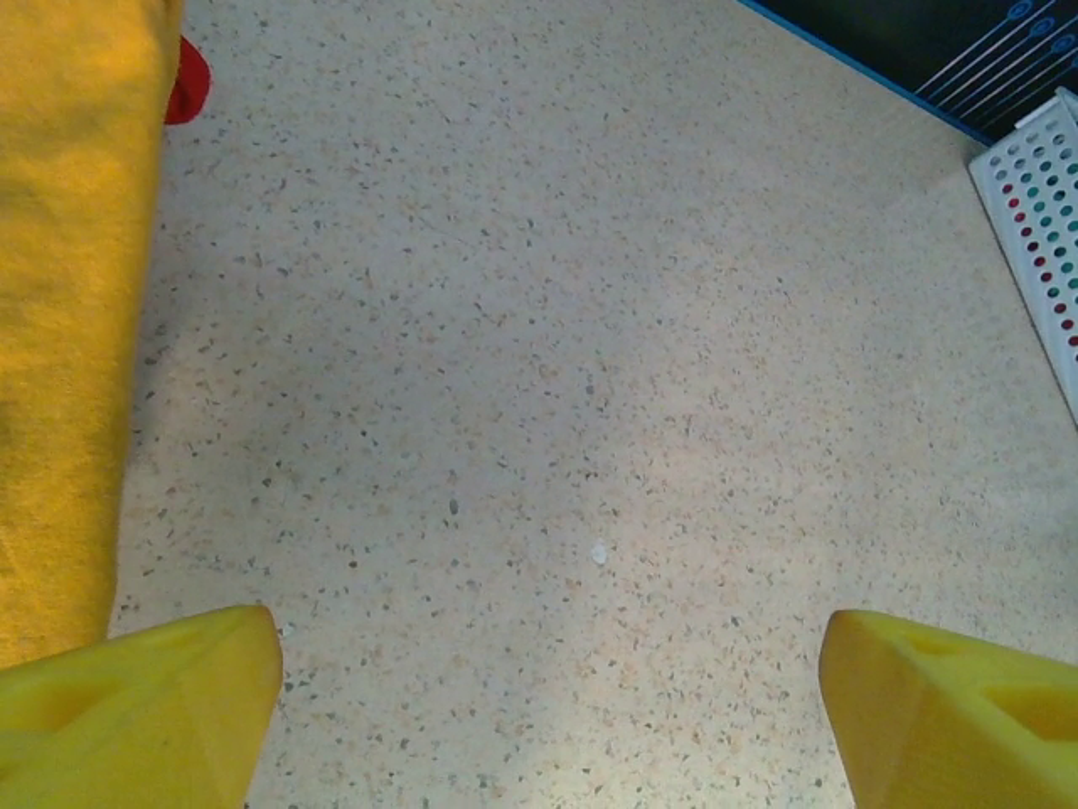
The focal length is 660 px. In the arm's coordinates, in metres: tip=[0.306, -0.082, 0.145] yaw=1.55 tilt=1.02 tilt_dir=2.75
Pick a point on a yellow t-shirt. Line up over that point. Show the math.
Yellow t-shirt: at (68, 337)
Where the gripper would land: (327, 679)
Gap right in the image ≈ -0.079 m
Gap up in the image ≈ 0.060 m
Image right, in the arm's axes = (cos(yaw), sin(yaw)) = (cos(1.55), sin(1.55)) = (0.021, 1.000)
Image up, in the arm's axes = (-sin(yaw), cos(yaw)) = (-1.000, 0.021)
Move = gap right × image right + gap up × image up = -0.079 × (0.021, 1.000) + 0.060 × (-1.000, 0.021) = (-0.062, -0.078) m
Goal = tip + move = (0.306, -0.082) + (-0.062, -0.078) = (0.244, -0.160) m
Length of the move = √((-0.062)² + (-0.078)²) = 0.100 m
Lined up already (within 0.02 m)? 0.100 ≥ 0.02, so no
